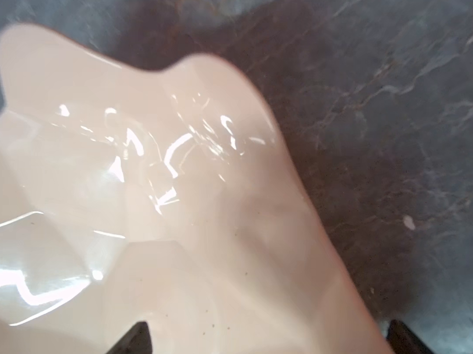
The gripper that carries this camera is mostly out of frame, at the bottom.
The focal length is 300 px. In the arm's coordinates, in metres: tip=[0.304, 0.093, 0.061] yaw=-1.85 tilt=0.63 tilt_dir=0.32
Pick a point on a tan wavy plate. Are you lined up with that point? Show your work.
Tan wavy plate: pixel (76, 213)
Where the gripper would land if lowered vertically: (301, 289)
Gap right in the picture ≈ -0.125 m
Gap up in the picture ≈ 0.032 m
Picture right, in the arm's axes = (cos(yaw), sin(yaw)) = (cos(-1.85), sin(-1.85)) = (-0.276, -0.961)
Picture up, in the arm's axes = (-sin(yaw), cos(yaw)) = (0.961, -0.276)
Move = gap right · picture right + gap up · picture up = -0.125 · (-0.276, -0.961) + 0.032 · (0.961, -0.276) = (0.065, 0.111) m
Target = tip + move = (0.304, 0.093) + (0.065, 0.111) = (0.369, 0.204) m
Distance to move = √(0.065² + 0.111²) = 0.129 m
Lined up (within 0.02 m)? 0.129 ≥ 0.02, so no
